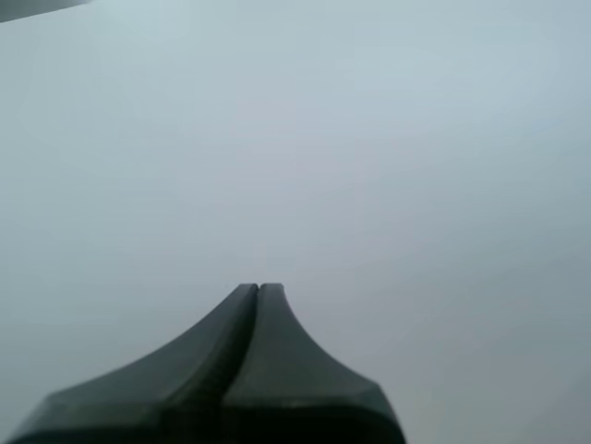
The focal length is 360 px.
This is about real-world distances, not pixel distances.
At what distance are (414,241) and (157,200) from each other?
11.34 inches

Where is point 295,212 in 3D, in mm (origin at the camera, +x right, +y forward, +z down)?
(-7, 394, -9)

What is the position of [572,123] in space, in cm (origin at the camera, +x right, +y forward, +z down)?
(28.2, 37.1, -10.2)

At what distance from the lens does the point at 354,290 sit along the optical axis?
39.8 centimetres

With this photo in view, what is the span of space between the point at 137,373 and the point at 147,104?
1.296 ft

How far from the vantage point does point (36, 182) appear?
1.346 ft

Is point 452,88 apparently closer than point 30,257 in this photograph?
Yes

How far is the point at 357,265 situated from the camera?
0.40 metres

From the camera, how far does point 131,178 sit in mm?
403

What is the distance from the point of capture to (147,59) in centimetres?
39.6

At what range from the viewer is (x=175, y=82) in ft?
1.30

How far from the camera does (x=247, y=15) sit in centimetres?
38.7

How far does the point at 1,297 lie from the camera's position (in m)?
0.42

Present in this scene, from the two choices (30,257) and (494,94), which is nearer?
(494,94)

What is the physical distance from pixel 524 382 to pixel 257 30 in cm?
48.9

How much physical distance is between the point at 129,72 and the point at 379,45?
0.905ft

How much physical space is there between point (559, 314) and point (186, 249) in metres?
0.42

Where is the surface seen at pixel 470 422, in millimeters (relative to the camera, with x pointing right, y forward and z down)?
(192, 405, 229)

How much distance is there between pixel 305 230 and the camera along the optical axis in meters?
0.40

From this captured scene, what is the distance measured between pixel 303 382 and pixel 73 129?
45.2 centimetres
